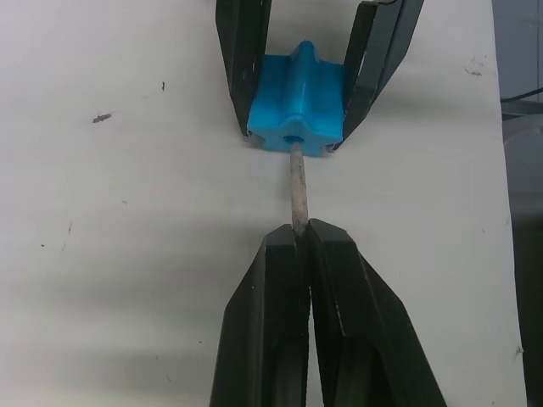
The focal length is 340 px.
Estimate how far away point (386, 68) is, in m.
0.104
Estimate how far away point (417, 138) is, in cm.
13.3
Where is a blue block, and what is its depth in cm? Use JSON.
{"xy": [297, 106], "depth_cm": 10.7}
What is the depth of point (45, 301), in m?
0.115
